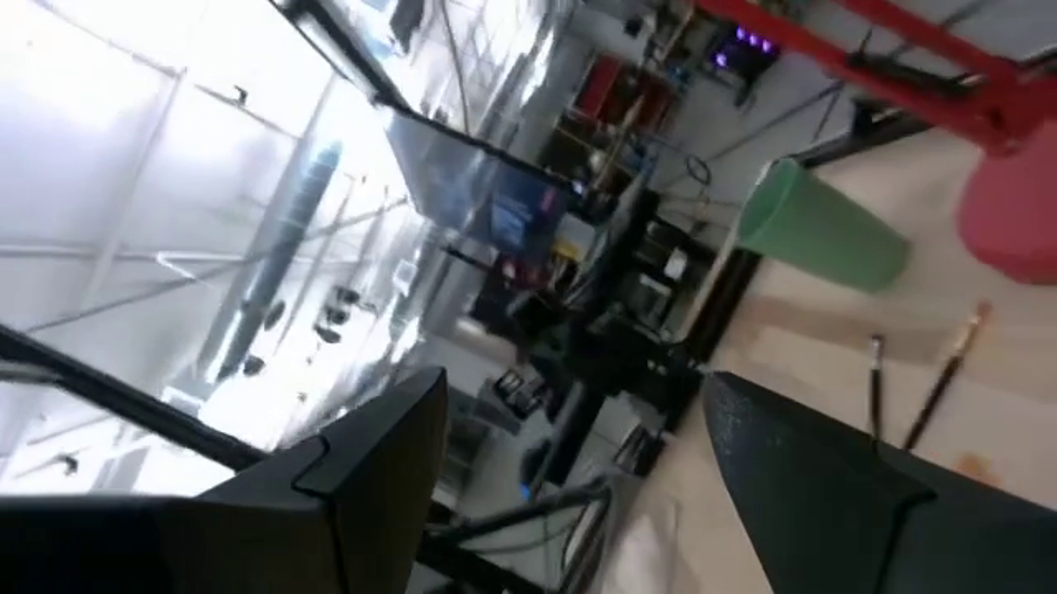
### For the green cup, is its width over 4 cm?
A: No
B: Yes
B

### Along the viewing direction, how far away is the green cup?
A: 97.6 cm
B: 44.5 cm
B

